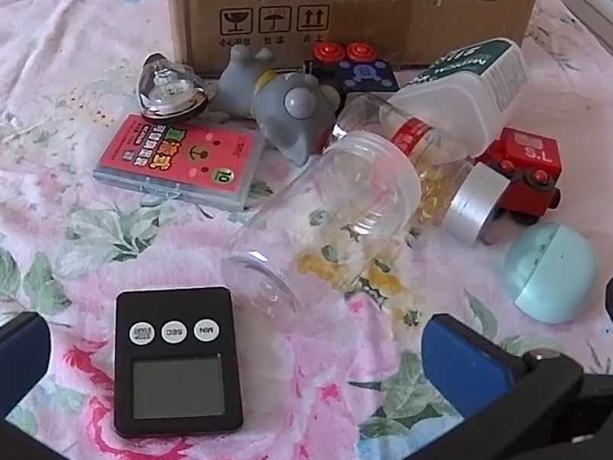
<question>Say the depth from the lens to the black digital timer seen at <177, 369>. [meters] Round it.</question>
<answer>Approx. 0.23 m</answer>
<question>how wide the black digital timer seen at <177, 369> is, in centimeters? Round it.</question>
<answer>Approx. 5 cm</answer>
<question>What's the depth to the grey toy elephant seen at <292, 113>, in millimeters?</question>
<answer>Approx. 296 mm</answer>
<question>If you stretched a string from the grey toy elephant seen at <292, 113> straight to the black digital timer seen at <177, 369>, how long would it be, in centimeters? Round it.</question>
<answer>Approx. 14 cm</answer>
